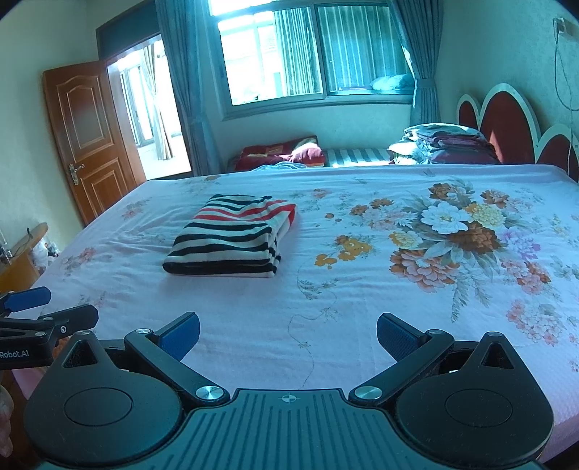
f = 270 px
Q1. Pick the nearer of the point at [407, 74] and the point at [371, 216].
A1. The point at [371, 216]

Q2. What's the depth to the point at [309, 331] in centimeters?
A2. About 37 cm

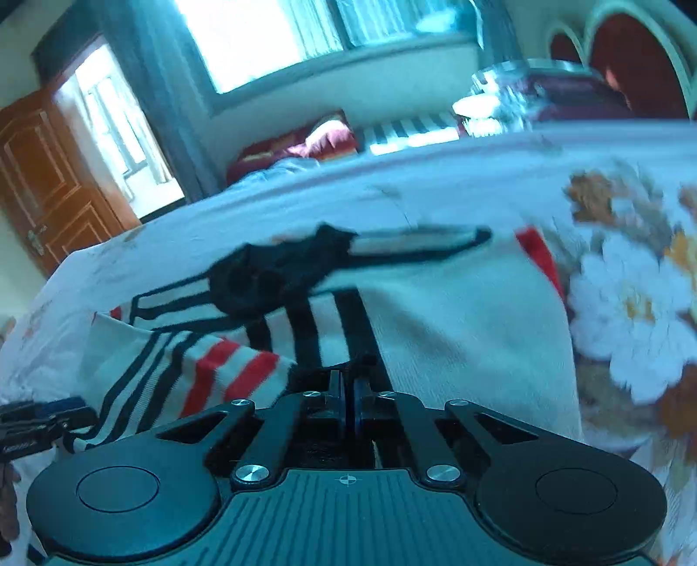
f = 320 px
Q3. Pick the nearer of the point at [167, 491] and the point at [298, 88].
A3. The point at [167, 491]

Q4. What's the depth to the point at [458, 318] in centimeters?
A4. About 19 cm

